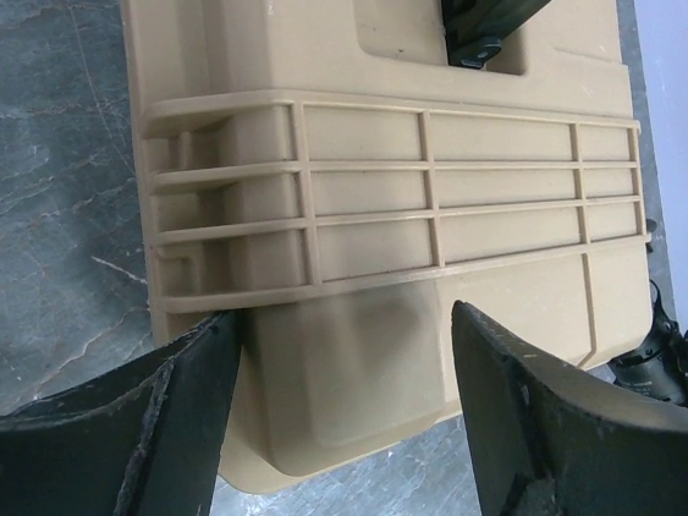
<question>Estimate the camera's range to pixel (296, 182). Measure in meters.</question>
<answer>0.13</answer>
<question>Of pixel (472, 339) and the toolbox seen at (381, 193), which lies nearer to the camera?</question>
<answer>pixel (472, 339)</answer>
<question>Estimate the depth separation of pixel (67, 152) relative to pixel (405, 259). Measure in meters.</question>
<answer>0.14</answer>
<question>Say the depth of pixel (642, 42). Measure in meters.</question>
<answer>0.70</answer>
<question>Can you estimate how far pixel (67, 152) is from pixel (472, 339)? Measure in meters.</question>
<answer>0.28</answer>
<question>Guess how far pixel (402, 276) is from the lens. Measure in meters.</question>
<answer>0.15</answer>
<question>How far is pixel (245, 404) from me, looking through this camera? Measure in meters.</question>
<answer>0.15</answer>
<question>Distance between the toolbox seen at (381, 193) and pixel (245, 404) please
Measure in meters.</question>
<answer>0.08</answer>
